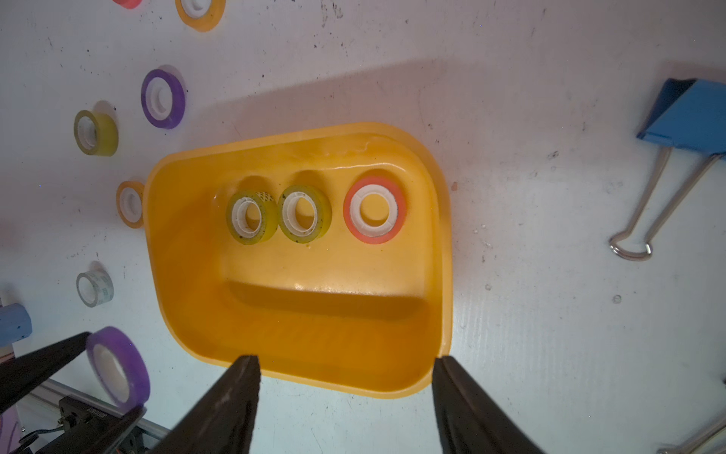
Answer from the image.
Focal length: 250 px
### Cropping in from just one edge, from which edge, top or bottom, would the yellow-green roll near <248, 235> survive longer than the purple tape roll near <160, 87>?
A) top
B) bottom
A

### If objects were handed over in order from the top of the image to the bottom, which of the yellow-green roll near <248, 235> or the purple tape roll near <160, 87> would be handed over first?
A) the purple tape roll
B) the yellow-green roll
A

